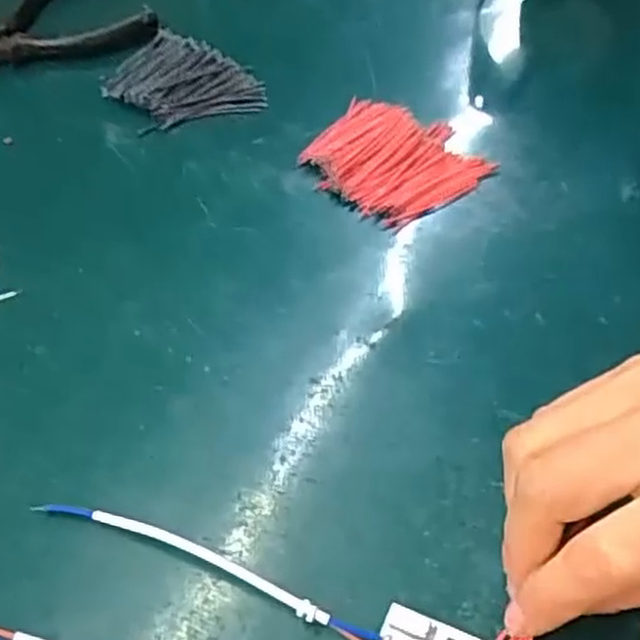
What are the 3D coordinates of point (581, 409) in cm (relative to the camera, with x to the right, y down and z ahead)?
(8.3, 2.8, 23.8)

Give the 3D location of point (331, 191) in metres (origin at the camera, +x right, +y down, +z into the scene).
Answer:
(0.006, -0.065, 0.384)

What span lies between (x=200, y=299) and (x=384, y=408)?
0.103 meters

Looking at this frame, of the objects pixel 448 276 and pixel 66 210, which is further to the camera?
pixel 66 210

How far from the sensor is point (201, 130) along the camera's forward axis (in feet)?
1.361

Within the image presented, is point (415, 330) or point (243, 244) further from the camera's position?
point (243, 244)

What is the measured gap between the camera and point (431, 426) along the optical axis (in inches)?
11.86

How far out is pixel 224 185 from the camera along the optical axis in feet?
1.273

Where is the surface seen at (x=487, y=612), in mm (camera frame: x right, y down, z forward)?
(58, 102, 256)

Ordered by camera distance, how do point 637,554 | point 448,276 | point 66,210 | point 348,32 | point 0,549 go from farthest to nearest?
point 348,32 > point 66,210 > point 448,276 > point 0,549 > point 637,554

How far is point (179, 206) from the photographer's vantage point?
38.2 centimetres

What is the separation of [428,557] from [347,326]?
10.9 centimetres

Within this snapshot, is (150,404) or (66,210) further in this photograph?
(66,210)

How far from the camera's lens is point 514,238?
360 millimetres

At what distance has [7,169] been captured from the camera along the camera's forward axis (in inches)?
15.75

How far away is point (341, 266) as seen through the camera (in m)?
0.357

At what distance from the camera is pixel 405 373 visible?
31.6 cm

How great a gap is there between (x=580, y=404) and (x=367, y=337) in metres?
0.110

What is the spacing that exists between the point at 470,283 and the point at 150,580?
18.8cm

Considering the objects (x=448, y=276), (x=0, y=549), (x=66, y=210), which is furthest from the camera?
(x=66, y=210)

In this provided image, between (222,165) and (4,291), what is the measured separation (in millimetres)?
128

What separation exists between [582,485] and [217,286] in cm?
19.3

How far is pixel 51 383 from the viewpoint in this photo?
0.322 meters
